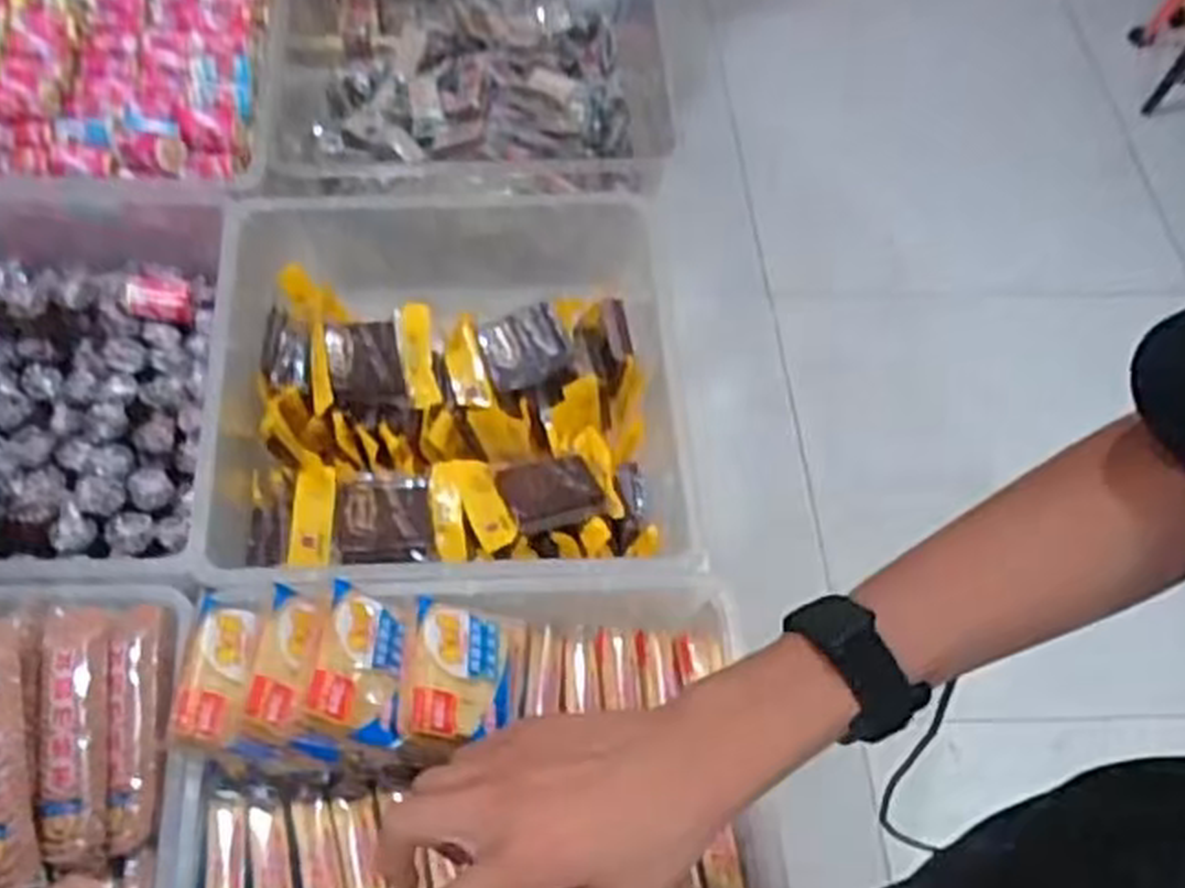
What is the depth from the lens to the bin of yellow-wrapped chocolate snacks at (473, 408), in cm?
68.7
